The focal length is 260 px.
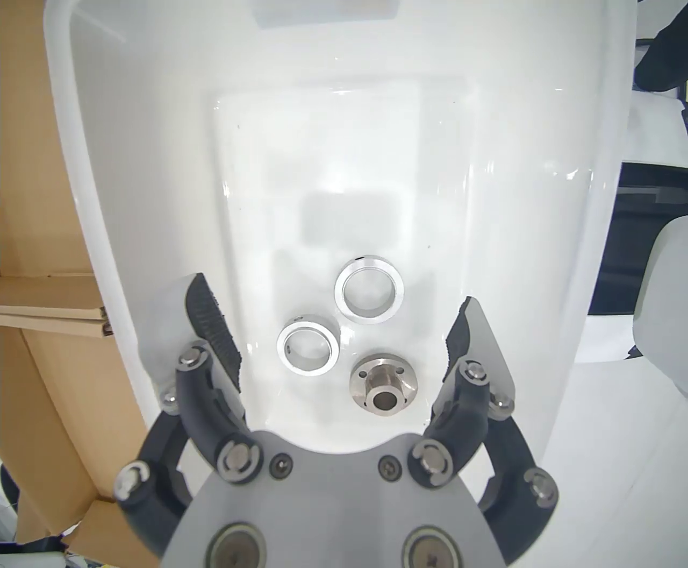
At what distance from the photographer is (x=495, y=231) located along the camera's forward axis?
0.175 meters

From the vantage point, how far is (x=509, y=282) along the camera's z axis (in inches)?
7.17

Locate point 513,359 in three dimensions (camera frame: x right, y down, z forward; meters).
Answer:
(0.141, 0.057, 0.198)

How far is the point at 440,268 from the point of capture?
0.187 m

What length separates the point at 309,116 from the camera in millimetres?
164

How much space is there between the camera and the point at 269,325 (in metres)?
0.210

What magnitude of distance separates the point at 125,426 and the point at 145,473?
0.940ft

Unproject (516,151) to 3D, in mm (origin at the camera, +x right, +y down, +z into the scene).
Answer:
(116, -87, 158)

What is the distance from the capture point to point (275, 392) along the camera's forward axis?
9.06 inches

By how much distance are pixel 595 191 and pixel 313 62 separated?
0.202m

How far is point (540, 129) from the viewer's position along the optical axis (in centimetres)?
15.2

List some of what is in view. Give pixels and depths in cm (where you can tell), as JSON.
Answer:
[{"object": "large ring", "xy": [368, 290]}, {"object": "white tray", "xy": [162, 215], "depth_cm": 18.2}, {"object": "small ring", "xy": [308, 350]}, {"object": "flanged hub", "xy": [384, 383], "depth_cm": 19.7}]

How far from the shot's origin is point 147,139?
16.6 centimetres

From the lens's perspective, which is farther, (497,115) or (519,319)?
(519,319)

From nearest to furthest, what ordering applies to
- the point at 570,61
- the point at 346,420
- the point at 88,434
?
1. the point at 570,61
2. the point at 346,420
3. the point at 88,434

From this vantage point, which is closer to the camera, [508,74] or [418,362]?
[508,74]

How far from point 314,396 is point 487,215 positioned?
0.200 meters

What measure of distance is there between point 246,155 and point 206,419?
0.546 feet
